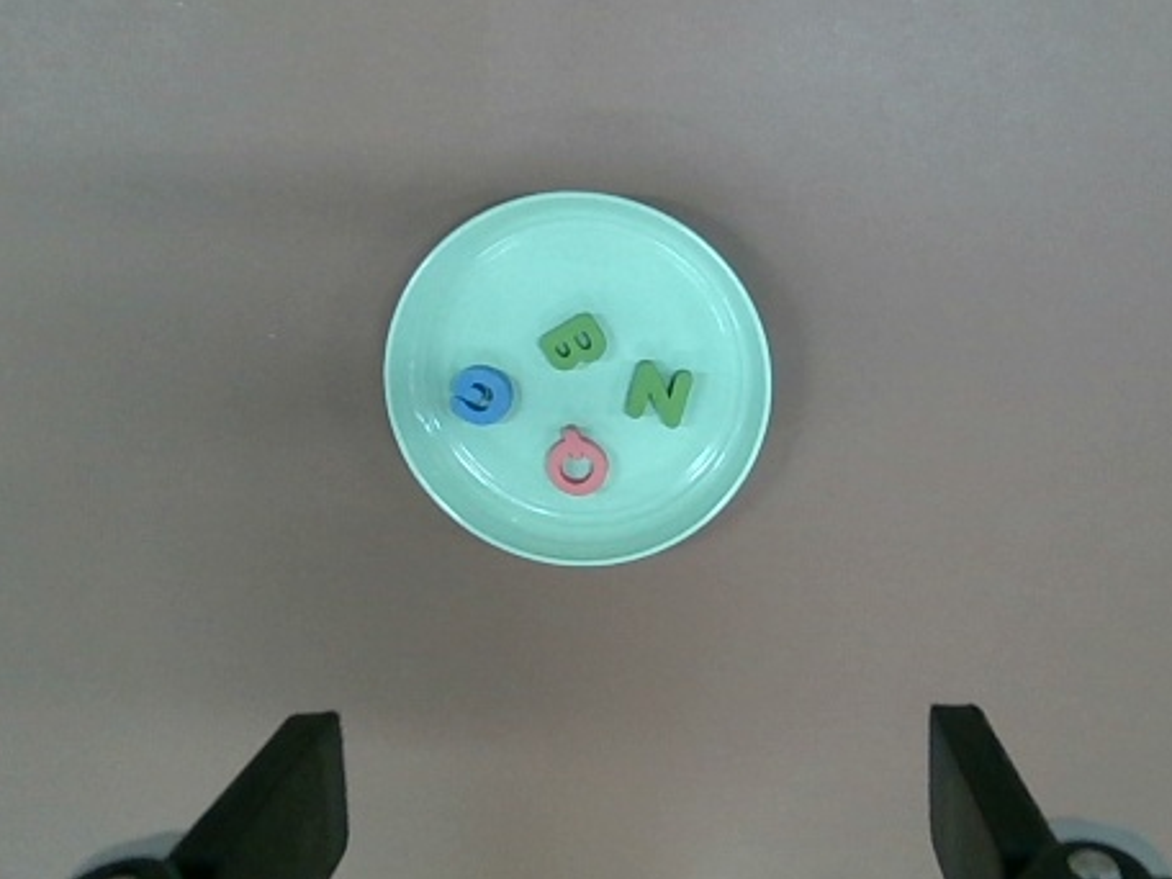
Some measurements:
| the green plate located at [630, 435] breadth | 0.196m. |
